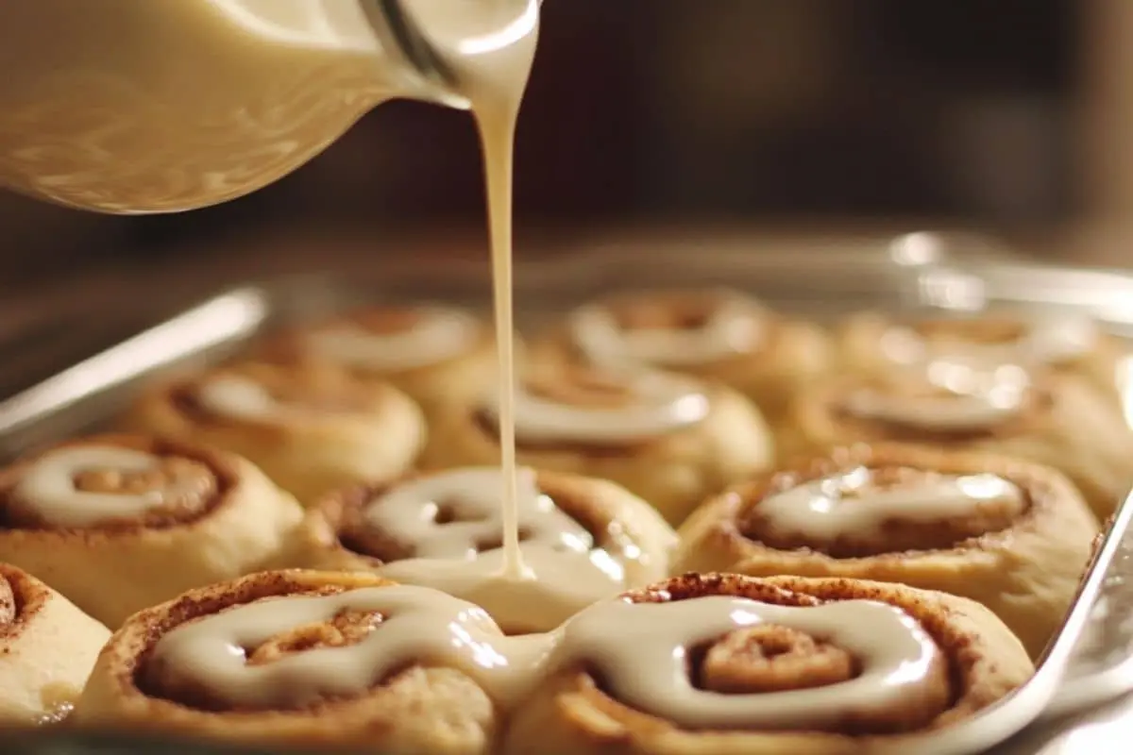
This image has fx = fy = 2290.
Question: In the real world, how long is the cinnamon roll at (907, 529)? Tell me briefly.
Answer: About 7.8 centimetres, I think.

Question: Need depth of the cinnamon roll at (907, 529) from the camera. Tell me briefly.
Answer: Estimated at 44.1 centimetres.

